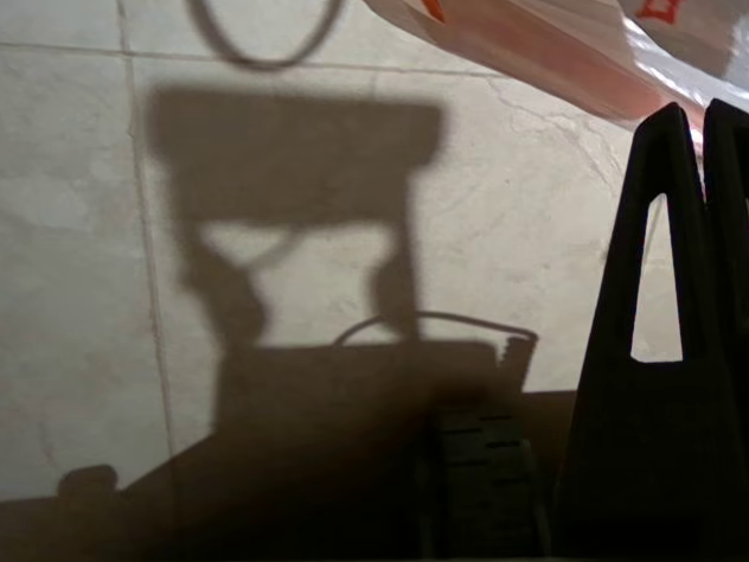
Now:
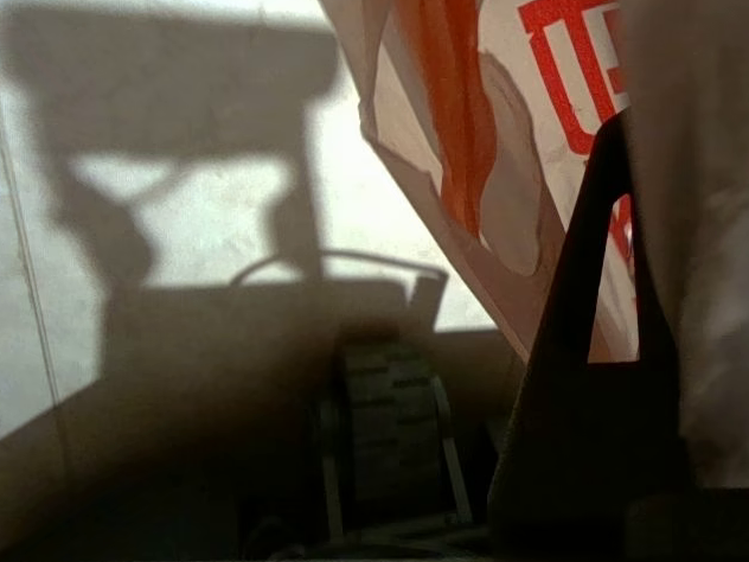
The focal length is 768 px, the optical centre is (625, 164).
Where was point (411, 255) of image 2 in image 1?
[503, 317]
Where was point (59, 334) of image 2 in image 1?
[180, 390]
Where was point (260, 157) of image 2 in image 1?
[366, 223]
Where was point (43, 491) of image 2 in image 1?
[155, 541]
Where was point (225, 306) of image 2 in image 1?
[328, 365]
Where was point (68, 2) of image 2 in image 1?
[206, 83]
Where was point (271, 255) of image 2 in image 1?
[373, 317]
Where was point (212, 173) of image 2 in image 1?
[323, 239]
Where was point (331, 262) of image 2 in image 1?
[427, 324]
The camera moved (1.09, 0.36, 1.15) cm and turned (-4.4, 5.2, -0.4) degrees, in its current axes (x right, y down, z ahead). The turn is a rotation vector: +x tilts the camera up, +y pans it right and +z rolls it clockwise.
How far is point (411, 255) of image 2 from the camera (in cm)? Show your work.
Same point in image 1: (503, 317)
Lens distortion: small
Without the rotation = (503, 317) rotated by (4.4, -5.2, 0.4) degrees = (431, 258)
Shift in x = 431 - 411 = 20 px
Pixels from centre = 431 - 625 = -194 px
Depth = (focal length * move right - pixels from centre * move ahead) / shift = (768 * 1.09 - (-194) * 1.15) / 20 = (837.12 - (-223.1)) / 20 = 1060.22 / 20 = 53.0 cm
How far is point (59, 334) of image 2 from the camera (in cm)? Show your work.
Same point in image 1: (180, 390)
Lens distortion: small
Without the rotation = (180, 390) rotated by (4.4, -5.2, 0.4) degrees = (90, 335)
Shift in x = 90 - 59 = 31 px
Pixels from centre = 90 - 625 = -535 px
Depth = (focal length * move right - pixels from centre * move ahead) / shift = (768 * 1.09 - (-535) * 1.15) / 31 = (837.12 - (-615.25)) / 31 = 1452.37 / 31 = 46.9 cm
